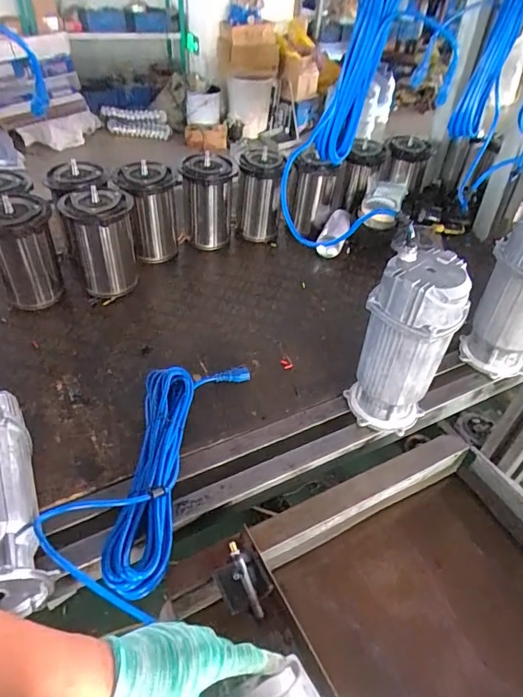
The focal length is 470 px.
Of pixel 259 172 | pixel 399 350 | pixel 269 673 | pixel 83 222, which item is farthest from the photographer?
pixel 259 172

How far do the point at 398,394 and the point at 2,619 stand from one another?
0.592 metres

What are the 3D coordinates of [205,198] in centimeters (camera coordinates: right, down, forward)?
(-13.5, -36.1, 114.3)

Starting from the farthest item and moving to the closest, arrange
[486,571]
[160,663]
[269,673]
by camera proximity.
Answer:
[486,571] → [269,673] → [160,663]

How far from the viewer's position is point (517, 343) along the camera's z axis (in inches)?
35.80

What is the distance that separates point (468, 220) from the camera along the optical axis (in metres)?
1.364

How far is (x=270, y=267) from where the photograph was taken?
3.867 ft

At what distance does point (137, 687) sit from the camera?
0.385m

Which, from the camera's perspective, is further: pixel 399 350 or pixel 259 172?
pixel 259 172

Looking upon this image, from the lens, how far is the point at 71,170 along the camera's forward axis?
106.3 cm

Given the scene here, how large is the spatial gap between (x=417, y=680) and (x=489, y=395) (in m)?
0.535

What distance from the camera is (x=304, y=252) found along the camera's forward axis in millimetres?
1193

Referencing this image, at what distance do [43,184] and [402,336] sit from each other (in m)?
0.825

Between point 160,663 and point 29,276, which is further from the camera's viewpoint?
point 29,276

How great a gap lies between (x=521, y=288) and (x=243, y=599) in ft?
2.236

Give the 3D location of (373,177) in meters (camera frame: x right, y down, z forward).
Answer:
(0.317, -0.482, 1.338)

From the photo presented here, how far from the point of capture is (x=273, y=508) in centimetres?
76.9

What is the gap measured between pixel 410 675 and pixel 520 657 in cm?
17.9

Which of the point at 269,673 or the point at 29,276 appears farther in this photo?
the point at 29,276

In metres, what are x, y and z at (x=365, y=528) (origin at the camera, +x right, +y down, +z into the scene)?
(0.178, 0.309, 0.813)

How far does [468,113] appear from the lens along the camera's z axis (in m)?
1.024

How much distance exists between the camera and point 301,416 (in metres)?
0.846

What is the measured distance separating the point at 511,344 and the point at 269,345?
46.8cm
